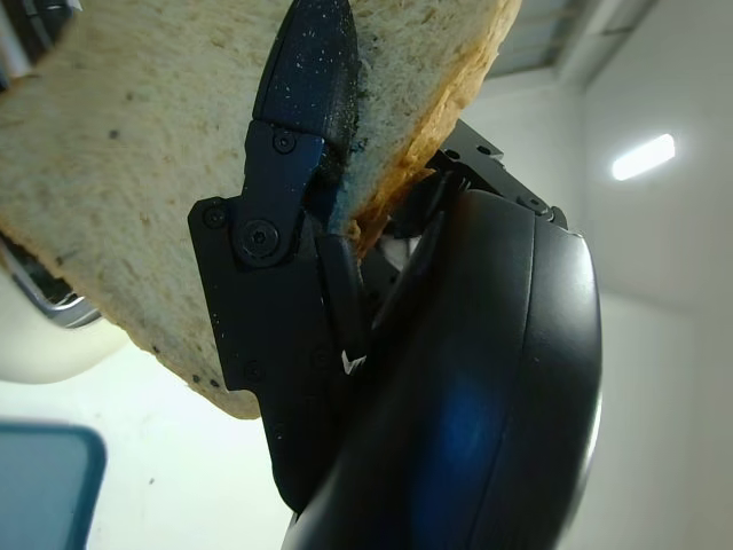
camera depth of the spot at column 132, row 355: 33.3 cm.
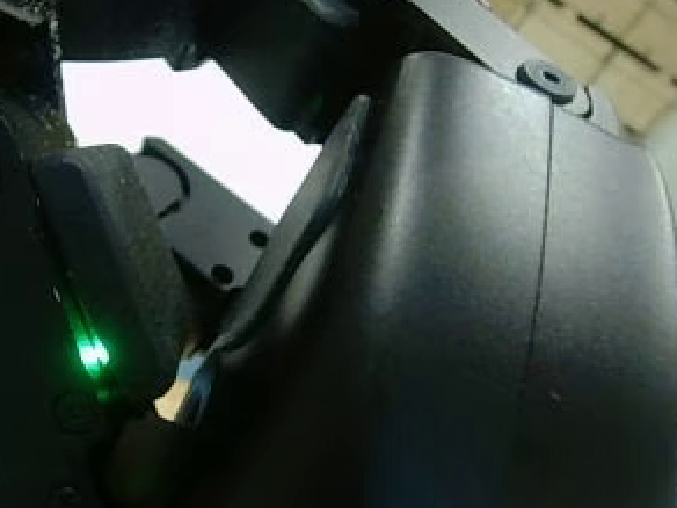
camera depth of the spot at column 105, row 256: 7.0 cm.
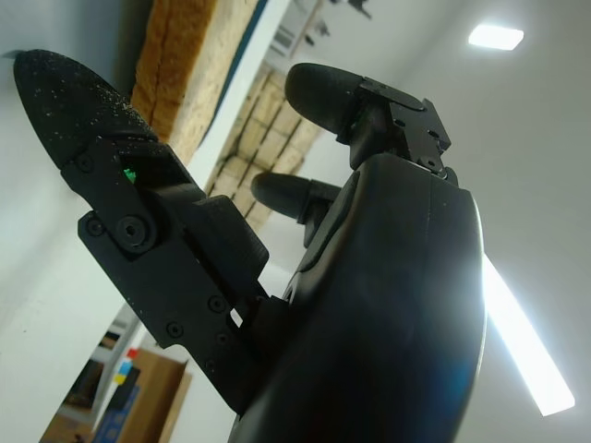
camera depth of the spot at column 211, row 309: 6.9 cm.
